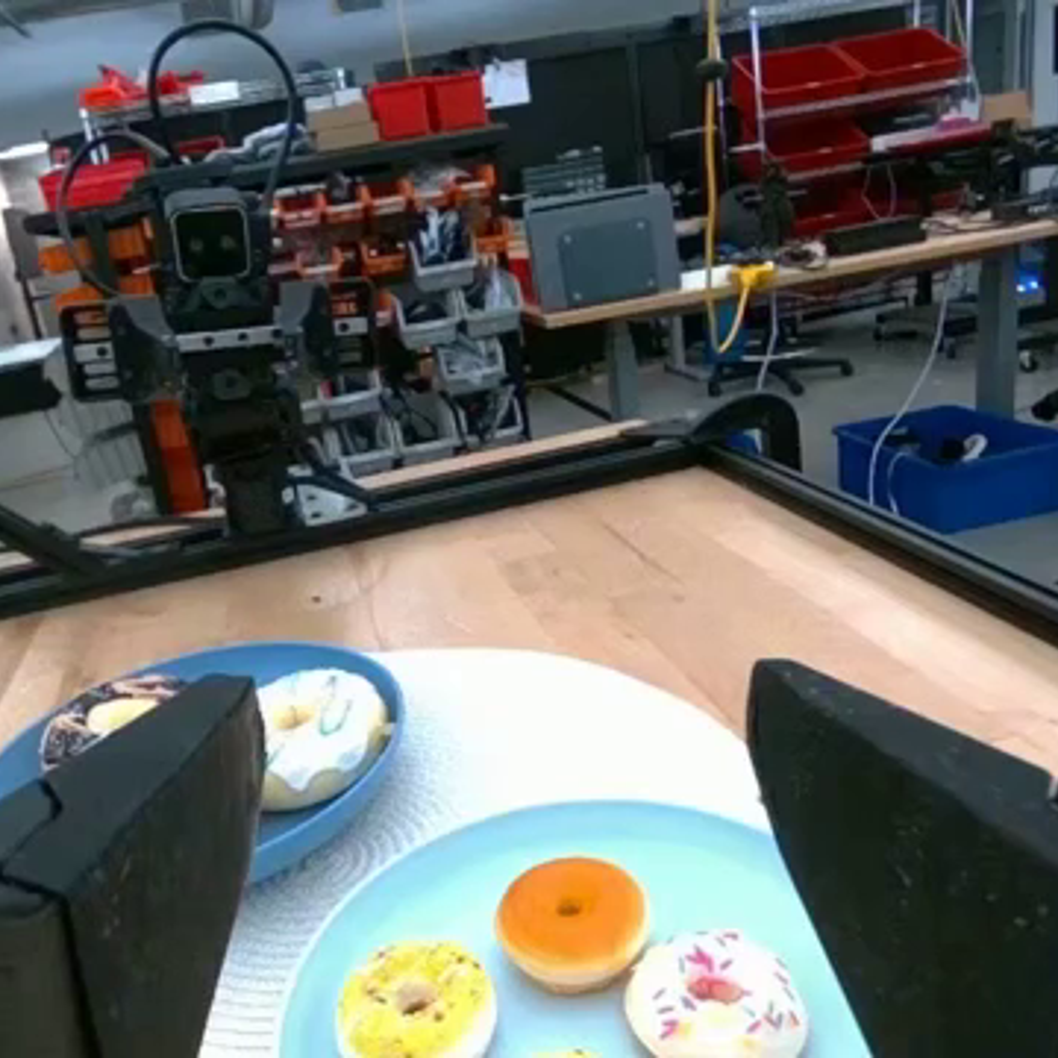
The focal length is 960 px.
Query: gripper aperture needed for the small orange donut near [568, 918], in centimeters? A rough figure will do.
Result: 5cm
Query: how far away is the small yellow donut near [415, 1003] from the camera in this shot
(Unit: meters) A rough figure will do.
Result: 0.29m
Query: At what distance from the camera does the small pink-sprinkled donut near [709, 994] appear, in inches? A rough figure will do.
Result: 11in
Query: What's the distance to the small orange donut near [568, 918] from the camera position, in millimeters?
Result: 306mm
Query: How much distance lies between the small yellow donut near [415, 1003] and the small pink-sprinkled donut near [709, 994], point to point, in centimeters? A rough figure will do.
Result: 9cm
